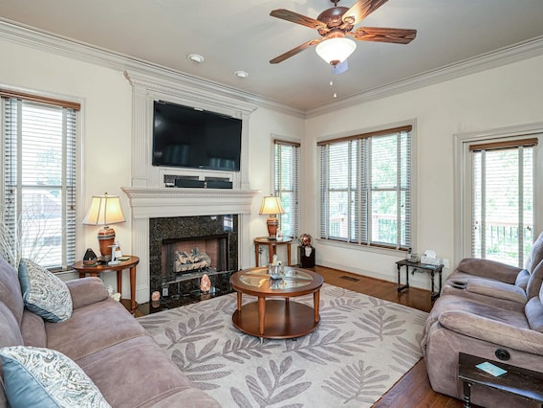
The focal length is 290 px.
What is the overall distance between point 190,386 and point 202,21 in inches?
119

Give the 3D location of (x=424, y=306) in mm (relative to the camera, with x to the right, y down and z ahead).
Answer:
(1859, 1246, 3527)

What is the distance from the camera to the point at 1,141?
2802mm

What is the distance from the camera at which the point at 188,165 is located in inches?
160

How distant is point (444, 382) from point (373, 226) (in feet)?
9.77

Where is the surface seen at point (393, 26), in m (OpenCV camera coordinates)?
(1.21, -1.76, 2.89)

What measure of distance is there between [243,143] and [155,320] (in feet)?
9.45

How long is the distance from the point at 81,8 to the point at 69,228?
2.19m

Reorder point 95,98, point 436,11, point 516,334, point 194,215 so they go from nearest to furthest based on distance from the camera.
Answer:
1. point 516,334
2. point 436,11
3. point 95,98
4. point 194,215

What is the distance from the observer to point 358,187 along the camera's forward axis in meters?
4.96

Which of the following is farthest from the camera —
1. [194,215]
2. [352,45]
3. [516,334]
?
[194,215]

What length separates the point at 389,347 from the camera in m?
2.60

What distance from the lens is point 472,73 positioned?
3.69 m

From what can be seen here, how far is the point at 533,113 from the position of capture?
10.8ft

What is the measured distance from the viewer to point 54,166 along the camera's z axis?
10.2 ft

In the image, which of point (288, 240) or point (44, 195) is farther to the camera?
point (288, 240)

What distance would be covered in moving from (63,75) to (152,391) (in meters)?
3.38

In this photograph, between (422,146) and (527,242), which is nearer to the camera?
(527,242)

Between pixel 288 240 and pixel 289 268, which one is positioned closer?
pixel 289 268

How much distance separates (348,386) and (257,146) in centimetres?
374

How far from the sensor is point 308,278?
10.1 ft

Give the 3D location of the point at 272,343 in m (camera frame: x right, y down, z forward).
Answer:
(0.01, 1.26, 2.63)

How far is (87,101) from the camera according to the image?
328 centimetres
